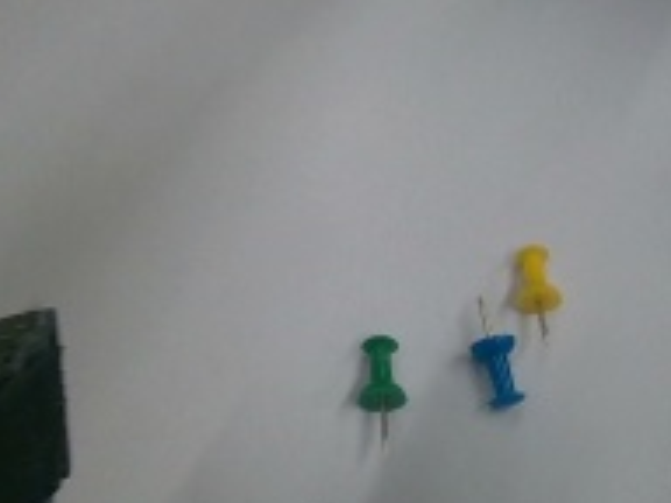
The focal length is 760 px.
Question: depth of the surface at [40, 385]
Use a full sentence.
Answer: The depth of the surface at [40, 385] is 8cm.

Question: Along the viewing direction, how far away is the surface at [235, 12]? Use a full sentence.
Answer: The camera's distance to the surface at [235, 12] comes out to 20cm.

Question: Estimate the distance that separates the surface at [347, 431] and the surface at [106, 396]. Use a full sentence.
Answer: The Euclidean distance from the surface at [347, 431] to the surface at [106, 396] measures 5cm.

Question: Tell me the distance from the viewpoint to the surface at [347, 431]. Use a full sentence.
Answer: The surface at [347, 431] has a depth from the camera of 14cm.

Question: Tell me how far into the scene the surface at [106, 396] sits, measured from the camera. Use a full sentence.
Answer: The range from the camera to the surface at [106, 396] is 14cm.

